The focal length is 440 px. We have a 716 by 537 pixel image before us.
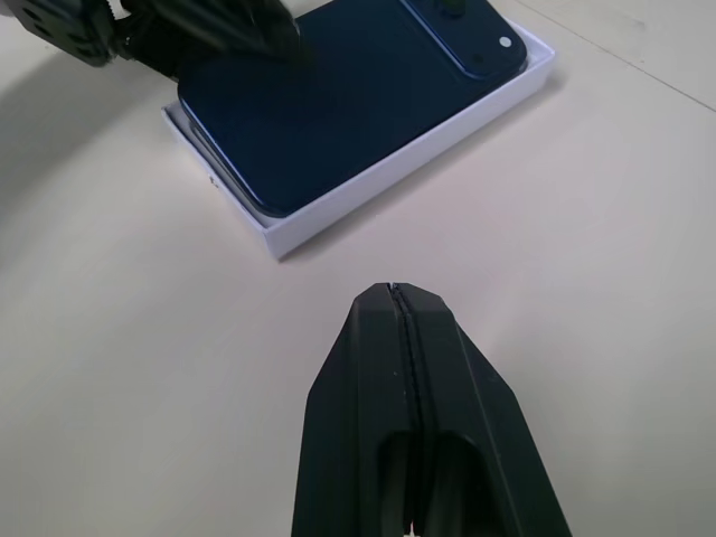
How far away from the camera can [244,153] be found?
17.9cm

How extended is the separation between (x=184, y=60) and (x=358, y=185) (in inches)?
3.56

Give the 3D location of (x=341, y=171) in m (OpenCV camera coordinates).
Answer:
(-0.004, -0.039, 0.179)

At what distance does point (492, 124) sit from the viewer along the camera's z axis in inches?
8.22

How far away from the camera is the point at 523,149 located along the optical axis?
201 mm

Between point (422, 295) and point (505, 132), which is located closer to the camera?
point (422, 295)

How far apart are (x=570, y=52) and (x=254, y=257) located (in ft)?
0.650

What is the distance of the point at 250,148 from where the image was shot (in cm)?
18.0

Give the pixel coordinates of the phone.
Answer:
[347, 107]

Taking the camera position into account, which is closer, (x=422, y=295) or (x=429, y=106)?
(x=422, y=295)

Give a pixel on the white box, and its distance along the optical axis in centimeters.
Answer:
[382,185], 19.1 centimeters

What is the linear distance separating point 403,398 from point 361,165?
13.4 centimetres

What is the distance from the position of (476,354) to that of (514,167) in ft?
0.489

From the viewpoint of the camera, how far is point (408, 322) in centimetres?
7.5

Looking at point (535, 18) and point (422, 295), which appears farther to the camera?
point (535, 18)

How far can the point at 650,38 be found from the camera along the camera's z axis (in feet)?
0.777

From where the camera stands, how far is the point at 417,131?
18.9 cm

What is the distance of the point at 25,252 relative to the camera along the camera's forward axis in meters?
0.191

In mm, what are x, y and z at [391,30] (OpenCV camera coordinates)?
(18, -112, 206)
